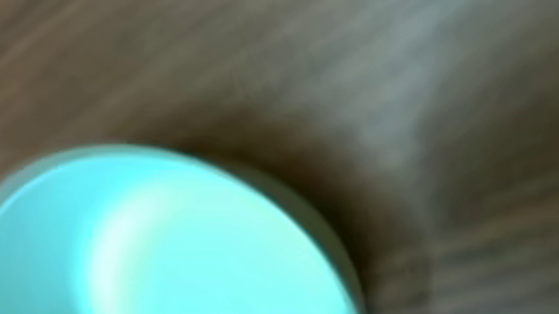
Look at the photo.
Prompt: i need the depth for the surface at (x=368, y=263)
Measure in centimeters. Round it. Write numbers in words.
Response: twenty-one centimetres

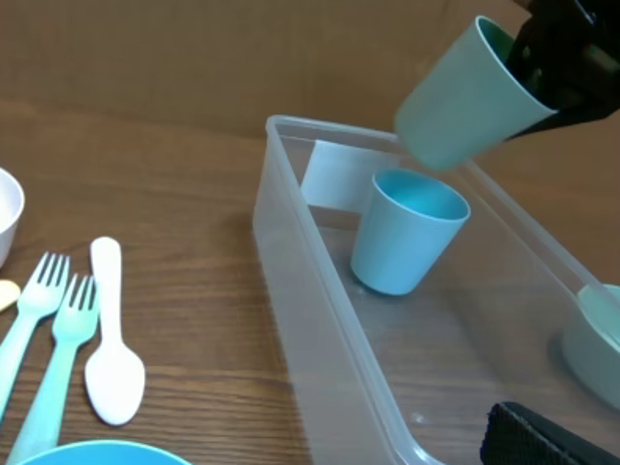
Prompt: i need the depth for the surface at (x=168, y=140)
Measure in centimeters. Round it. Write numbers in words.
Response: fifty-six centimetres

